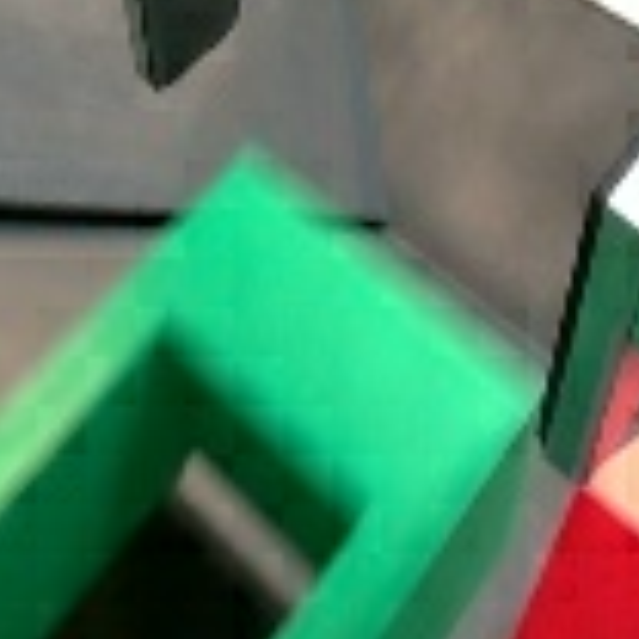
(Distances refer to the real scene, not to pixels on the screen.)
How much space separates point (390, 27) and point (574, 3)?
0.117m

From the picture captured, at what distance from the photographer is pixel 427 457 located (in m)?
0.139

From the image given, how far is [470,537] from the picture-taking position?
143 mm

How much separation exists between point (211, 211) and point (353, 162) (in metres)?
0.430

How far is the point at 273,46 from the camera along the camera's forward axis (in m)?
0.542

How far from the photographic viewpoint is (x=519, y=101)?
0.582 m

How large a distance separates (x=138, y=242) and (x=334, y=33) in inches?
9.52

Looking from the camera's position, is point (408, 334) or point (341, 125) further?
point (341, 125)

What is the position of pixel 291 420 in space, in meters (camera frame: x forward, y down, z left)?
(0.143, 0.011, 0.004)

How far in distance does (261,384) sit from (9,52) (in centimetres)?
26.8

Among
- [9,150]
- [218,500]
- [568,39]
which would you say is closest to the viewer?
[218,500]

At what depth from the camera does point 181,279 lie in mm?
158

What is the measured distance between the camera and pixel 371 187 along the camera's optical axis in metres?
0.602

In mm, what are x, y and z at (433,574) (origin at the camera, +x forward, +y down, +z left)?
(134, 27, -16)

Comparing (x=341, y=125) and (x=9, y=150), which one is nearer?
(x=9, y=150)

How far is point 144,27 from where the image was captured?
15.6 centimetres

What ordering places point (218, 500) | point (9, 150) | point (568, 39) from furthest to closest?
1. point (568, 39)
2. point (9, 150)
3. point (218, 500)

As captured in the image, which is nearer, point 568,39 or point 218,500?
point 218,500

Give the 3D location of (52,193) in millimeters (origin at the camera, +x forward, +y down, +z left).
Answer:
(379, -37, 105)

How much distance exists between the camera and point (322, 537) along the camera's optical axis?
14.5cm

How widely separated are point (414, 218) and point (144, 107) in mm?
226

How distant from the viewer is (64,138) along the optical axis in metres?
0.391

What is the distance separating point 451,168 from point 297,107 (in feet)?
0.359
